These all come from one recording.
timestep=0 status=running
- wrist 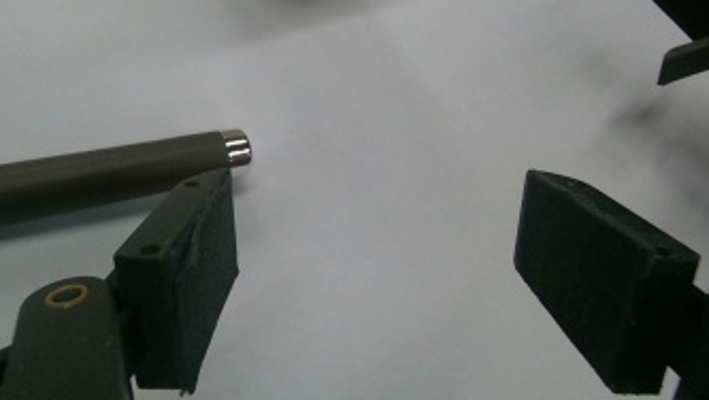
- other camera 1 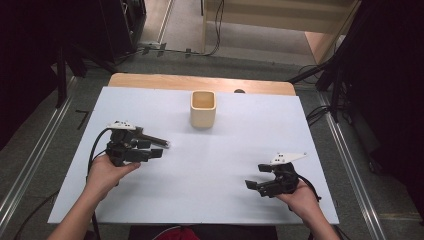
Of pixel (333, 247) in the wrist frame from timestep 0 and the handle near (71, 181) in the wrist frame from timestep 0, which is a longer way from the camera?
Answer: Pixel (333, 247) in the wrist frame from timestep 0.
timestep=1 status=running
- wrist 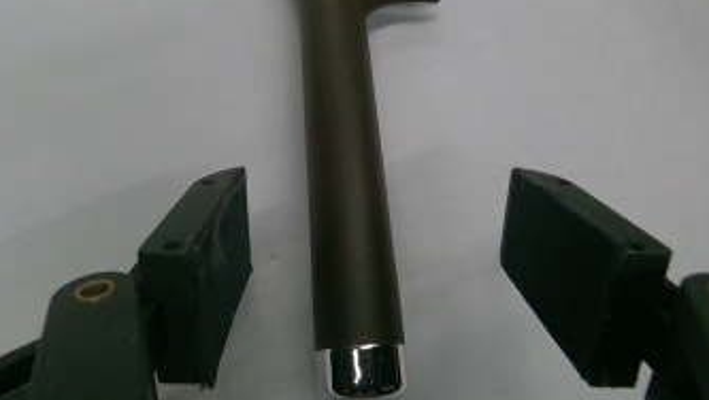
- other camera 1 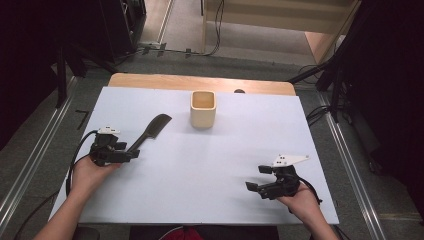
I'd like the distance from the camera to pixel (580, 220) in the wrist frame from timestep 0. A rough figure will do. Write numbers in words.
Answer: Nine centimetres.
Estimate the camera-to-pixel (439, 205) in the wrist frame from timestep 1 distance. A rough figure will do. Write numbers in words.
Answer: Thirteen centimetres.
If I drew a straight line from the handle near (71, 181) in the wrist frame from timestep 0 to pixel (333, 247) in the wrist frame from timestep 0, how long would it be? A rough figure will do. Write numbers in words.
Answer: Ten centimetres.
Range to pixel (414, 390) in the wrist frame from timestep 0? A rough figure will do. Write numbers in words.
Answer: Eighteen centimetres.
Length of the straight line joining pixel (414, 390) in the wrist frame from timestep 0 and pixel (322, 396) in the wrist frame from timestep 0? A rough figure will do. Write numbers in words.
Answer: Four centimetres.
